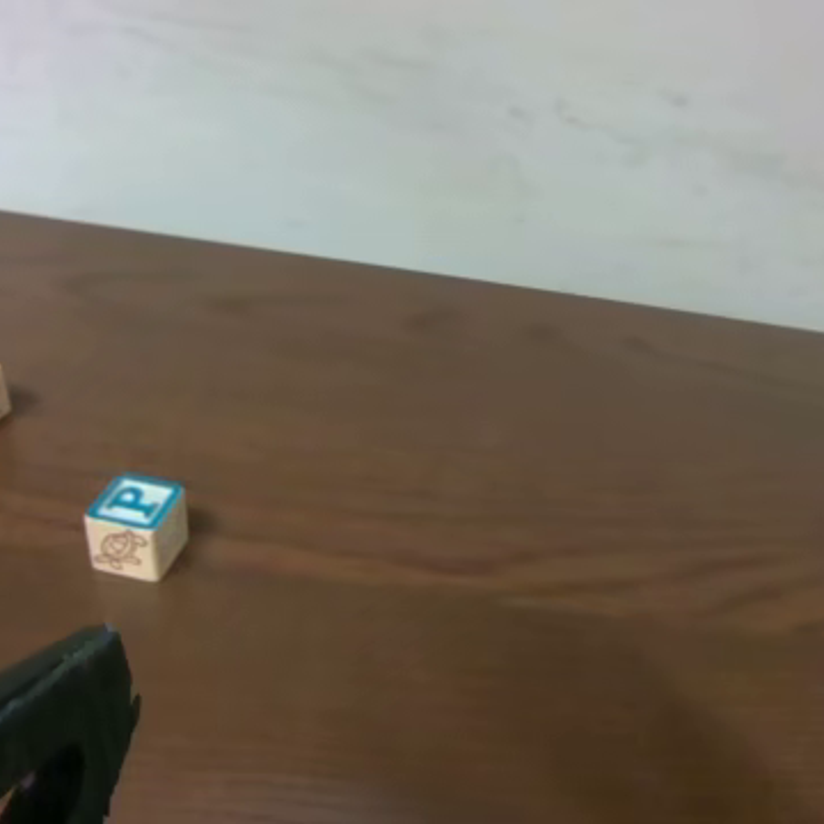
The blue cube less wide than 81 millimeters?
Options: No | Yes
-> Yes
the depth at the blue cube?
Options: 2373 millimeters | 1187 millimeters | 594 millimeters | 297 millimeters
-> 297 millimeters
